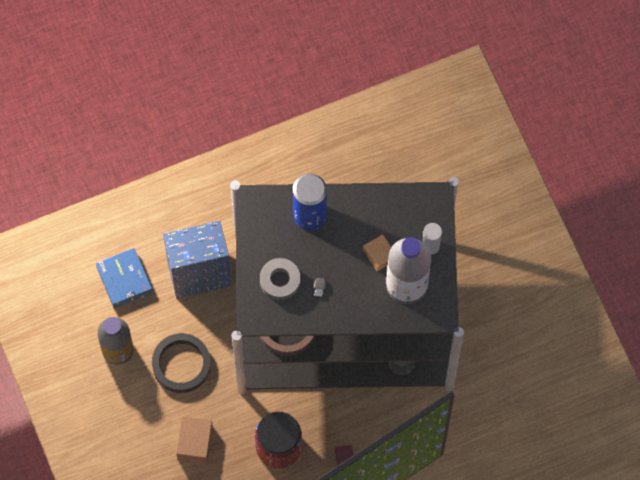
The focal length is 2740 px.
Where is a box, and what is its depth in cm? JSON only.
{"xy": [194, 439], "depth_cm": 462.5}
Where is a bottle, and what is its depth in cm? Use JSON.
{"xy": [115, 340], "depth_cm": 459.8}
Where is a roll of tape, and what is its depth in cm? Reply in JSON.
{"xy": [275, 268], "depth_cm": 439.7}
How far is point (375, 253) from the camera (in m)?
4.404
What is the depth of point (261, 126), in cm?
550.3
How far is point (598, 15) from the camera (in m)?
5.581
